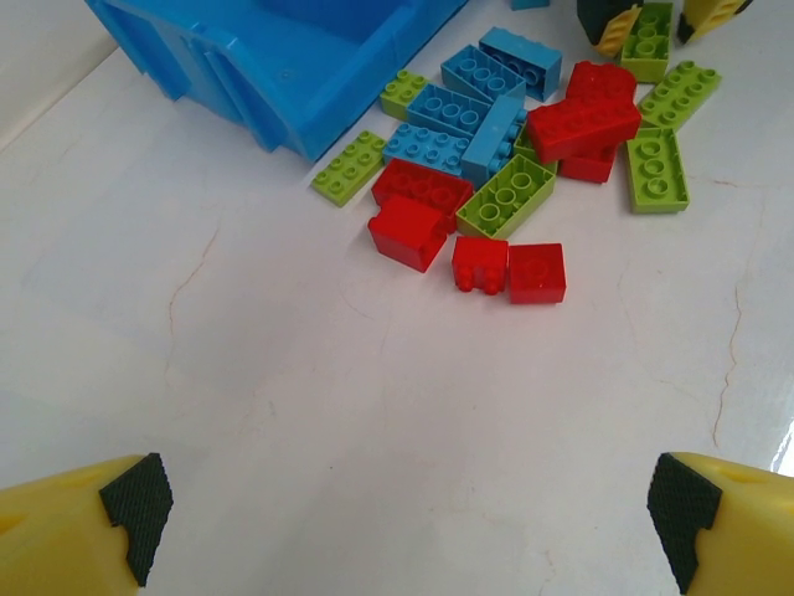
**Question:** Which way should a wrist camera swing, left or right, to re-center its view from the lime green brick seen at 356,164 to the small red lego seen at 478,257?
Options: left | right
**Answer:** right

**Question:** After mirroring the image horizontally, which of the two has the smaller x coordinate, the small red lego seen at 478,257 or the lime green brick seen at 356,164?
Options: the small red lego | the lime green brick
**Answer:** the small red lego

